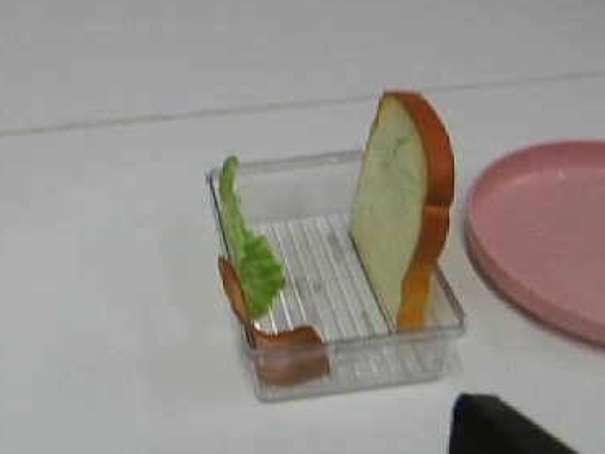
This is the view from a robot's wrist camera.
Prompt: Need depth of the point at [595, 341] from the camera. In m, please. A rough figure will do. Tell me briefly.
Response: The camera sees the point at [595, 341] at a depth of 0.55 m.

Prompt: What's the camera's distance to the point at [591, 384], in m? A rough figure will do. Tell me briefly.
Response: Measured from the camera, the point at [591, 384] is 0.52 m away.

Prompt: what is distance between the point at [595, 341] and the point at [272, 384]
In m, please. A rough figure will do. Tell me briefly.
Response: The point at [595, 341] and the point at [272, 384] sit about 0.21 m from each other.

